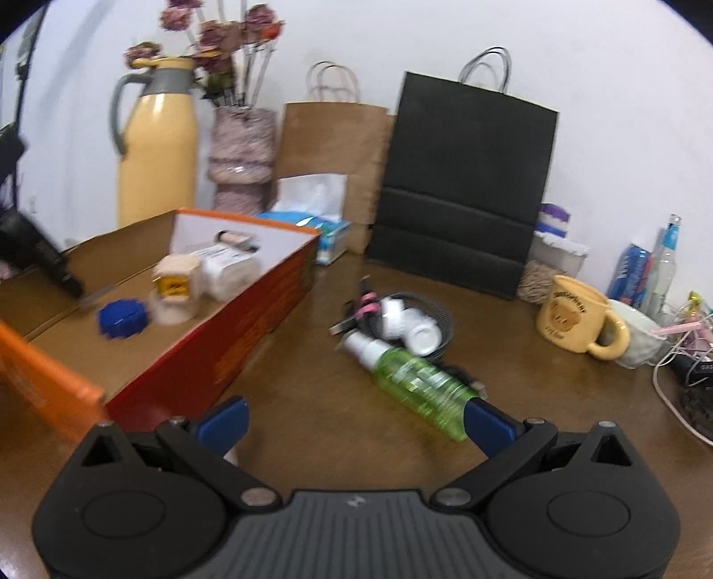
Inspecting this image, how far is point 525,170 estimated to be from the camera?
42.5cm

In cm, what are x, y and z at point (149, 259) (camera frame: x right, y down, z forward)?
(-28.2, -8.3, 38.2)

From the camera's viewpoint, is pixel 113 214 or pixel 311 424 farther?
pixel 113 214

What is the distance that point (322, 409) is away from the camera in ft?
0.758

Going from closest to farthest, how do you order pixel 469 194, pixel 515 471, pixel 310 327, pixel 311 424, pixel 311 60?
1. pixel 515 471
2. pixel 311 424
3. pixel 310 327
4. pixel 469 194
5. pixel 311 60

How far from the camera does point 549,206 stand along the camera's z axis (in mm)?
447

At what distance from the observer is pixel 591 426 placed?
25.0 cm

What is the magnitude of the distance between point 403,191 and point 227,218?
26.7cm

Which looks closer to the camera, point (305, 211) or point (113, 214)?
point (305, 211)

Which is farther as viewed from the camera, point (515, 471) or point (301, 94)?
point (301, 94)

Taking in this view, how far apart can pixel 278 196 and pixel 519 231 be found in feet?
1.343

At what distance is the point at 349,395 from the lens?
0.819ft

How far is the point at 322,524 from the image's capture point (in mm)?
49

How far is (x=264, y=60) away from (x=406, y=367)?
0.679 m

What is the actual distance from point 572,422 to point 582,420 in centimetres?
1.5

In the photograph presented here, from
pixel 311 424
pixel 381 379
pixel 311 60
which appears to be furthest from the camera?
pixel 311 60

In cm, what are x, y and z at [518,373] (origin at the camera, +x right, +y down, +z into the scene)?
(16.9, 5.5, 31.6)

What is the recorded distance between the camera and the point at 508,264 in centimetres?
48.6

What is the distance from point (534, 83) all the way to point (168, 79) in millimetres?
629

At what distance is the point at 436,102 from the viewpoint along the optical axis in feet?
1.384

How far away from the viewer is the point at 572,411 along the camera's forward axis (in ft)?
0.876

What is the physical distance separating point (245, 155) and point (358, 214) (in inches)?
9.28

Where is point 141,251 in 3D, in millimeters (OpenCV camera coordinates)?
(-283, -91, 364)
